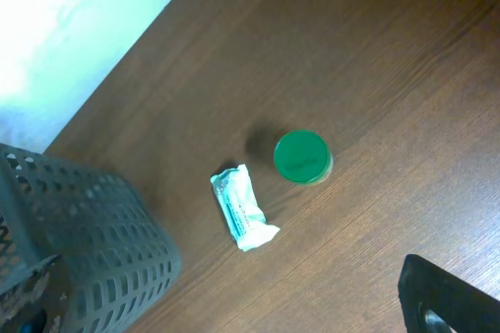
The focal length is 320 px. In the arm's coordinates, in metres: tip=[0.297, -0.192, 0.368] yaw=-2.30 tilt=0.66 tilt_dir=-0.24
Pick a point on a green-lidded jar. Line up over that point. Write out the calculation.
Green-lidded jar: at (302, 157)
Spot straight below the gripper: (331, 216)
Offset right in the image ≈ -0.025 m
Offset up in the image ≈ 0.074 m
Image right, in the arm's axes = (cos(yaw), sin(yaw)) = (cos(-2.30), sin(-2.30)) = (-0.666, -0.746)
Image up, in the arm's axes = (-sin(yaw), cos(yaw)) = (0.746, -0.666)
Move = offset right × image right + offset up × image up = -0.025 × (-0.666, -0.746) + 0.074 × (0.746, -0.666) = (0.072, -0.031) m
New position = tip + move = (0.297, -0.192) + (0.072, -0.031) = (0.369, -0.223) m
Distance to move = √(0.072² + (-0.031)²) = 0.078 m
Lined up already (within 0.02 m)? 0.078 ≥ 0.02, so no
